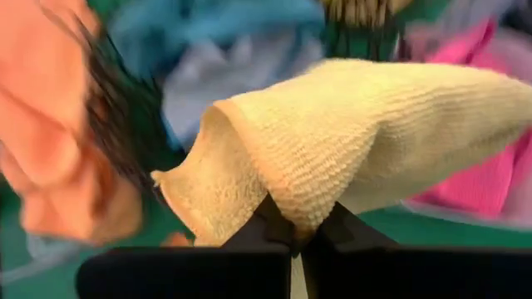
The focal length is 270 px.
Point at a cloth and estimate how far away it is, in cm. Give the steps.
Position in the image: (211, 77)
Endpoints: (164, 116), (289, 30)
Span in the image = √((289 − 164)² + (116 − 30)²) = 152 px
Physical span ≈ 15.3 cm
Depth = focal length × physical span ÷ span in the image = 270 × 15.3 ÷ 152 = 27.2 cm
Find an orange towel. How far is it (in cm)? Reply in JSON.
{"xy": [80, 200], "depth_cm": 26.0}
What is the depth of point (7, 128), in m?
0.24
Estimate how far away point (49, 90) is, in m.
0.25
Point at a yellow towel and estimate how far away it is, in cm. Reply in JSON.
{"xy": [370, 127], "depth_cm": 8.9}
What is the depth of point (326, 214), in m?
0.07
